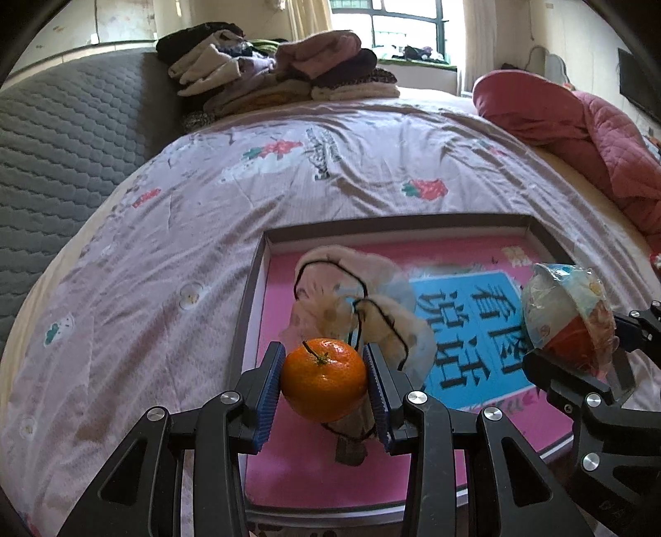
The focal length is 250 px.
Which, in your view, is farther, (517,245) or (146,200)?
(146,200)

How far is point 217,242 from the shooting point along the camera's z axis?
25.8 centimetres

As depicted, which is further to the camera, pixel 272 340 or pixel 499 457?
pixel 272 340

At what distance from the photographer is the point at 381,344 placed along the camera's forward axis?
0.414ft

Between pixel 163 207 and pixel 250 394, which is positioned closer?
pixel 250 394

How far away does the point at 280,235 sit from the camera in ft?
0.774

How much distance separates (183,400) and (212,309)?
0.275ft

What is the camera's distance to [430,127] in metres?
0.468

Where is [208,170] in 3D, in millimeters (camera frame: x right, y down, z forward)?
(-222, -211, 409)

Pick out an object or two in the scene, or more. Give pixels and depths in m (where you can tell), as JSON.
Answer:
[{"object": "red quilt", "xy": [578, 136]}, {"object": "strawberry-print bedsheet", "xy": [288, 177], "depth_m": 0.350}, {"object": "black cord", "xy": [390, 321]}, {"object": "mandarin", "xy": [324, 384], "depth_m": 0.094}, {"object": "shallow box lid", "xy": [413, 223], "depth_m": 0.233}]

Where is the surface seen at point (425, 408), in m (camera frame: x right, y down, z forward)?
(0.032, 0.040, 0.071)

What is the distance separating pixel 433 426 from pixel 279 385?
2.59 inches

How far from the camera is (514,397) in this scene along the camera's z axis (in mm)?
126

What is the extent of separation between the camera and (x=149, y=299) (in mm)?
217

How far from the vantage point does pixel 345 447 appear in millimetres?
126

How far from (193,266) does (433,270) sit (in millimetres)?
235

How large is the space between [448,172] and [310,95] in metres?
0.868

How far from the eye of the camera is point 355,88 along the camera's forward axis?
2.699ft
